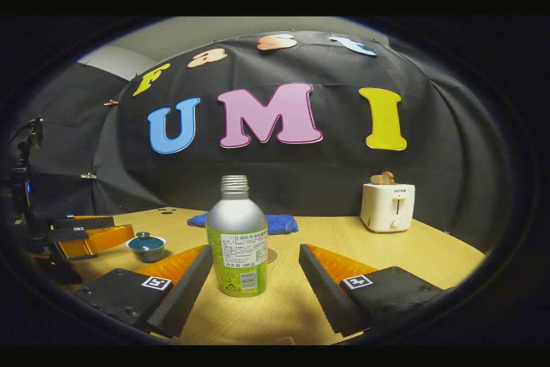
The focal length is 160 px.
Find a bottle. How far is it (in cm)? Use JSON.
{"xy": [236, 225], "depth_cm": 15.9}
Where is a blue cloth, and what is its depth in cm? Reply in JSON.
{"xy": [281, 223], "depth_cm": 46.7}
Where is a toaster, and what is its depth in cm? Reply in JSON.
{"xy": [386, 199], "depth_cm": 29.8}
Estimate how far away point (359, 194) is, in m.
0.48
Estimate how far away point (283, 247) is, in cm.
33.3
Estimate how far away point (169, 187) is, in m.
0.68
